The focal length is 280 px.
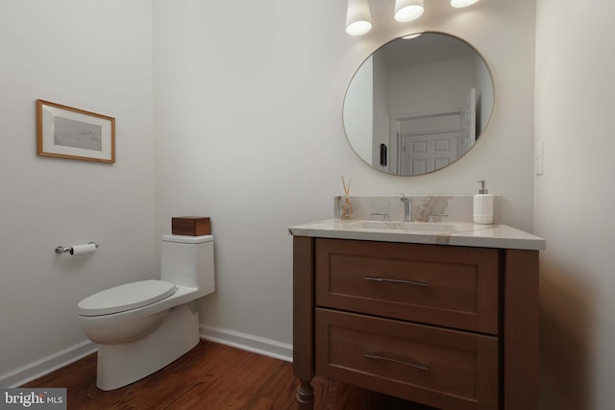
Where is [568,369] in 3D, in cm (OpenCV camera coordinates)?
(81, 51, 86)

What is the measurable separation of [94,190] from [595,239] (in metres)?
2.42

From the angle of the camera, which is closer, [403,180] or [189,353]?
[403,180]

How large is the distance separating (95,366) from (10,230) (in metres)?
0.89

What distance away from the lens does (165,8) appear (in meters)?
2.07

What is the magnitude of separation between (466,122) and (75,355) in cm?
257

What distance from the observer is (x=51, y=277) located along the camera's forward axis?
5.25ft

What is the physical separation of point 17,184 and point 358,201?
183cm

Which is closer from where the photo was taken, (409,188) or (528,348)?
(528,348)

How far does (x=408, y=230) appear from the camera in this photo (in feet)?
3.21

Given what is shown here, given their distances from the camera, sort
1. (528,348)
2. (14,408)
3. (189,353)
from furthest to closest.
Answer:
(189,353) → (14,408) → (528,348)

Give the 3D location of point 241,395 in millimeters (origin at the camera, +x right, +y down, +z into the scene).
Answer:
(-325, 940, 1360)

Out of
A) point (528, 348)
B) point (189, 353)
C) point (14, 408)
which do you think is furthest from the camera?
point (189, 353)

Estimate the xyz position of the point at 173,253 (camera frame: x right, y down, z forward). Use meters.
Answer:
(-0.87, 0.32, 1.79)

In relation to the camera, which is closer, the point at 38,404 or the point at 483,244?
the point at 483,244

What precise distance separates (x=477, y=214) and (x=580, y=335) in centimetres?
54

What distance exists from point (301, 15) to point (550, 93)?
1312 millimetres

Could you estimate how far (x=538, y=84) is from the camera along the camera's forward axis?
1153 mm

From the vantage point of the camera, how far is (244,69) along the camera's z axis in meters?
1.79

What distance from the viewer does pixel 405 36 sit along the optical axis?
4.55 ft

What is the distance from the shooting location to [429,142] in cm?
138

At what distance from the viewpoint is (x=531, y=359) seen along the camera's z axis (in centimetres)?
76

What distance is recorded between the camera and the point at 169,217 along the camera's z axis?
6.98 feet
